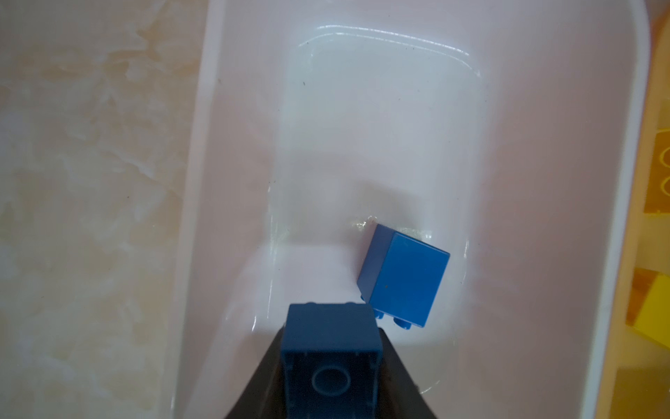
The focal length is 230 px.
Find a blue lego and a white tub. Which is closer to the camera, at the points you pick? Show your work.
Blue lego: pixel (403, 268), depth ≈ 11.8 cm
White tub: pixel (450, 119), depth ≈ 14.8 cm
Comparison: 11.8 < 14.8
Closer to the camera: blue lego
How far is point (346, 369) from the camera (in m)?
0.07
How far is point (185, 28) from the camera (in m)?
0.14
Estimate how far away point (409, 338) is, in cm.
15.2
